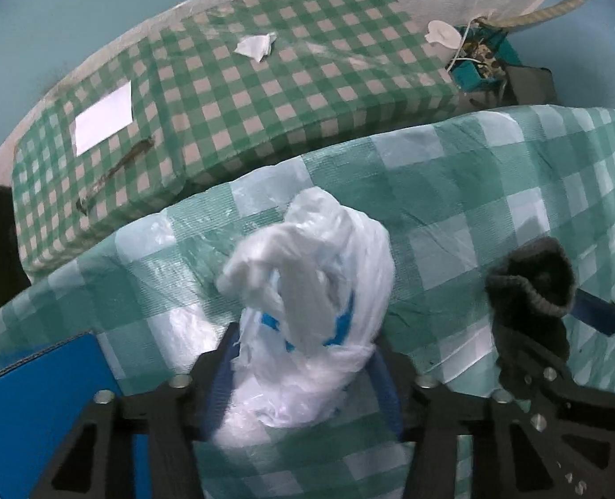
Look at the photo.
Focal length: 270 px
Q: Depth comparison between the spot at pixel (104, 385) and the spot at pixel (109, 139): which is farther? Format: JSON
A: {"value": "spot at pixel (109, 139)"}
Q: What's the distance from my viewpoint to the spot at pixel (472, 263) in cm? Format: JSON
A: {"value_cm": 12.3}
Q: Identify the one closer to the camera: the spot at pixel (413, 240) or the spot at pixel (302, 375). Format: JSON
A: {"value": "spot at pixel (302, 375)"}
Q: 7 centimeters — is the spot at pixel (170, 315) closer than that to the camera? Format: JSON
A: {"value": false}
Q: Any idea how far the spot at pixel (413, 240) is from the spot at pixel (109, 139) in cm? Format: JSON
A: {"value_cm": 62.6}
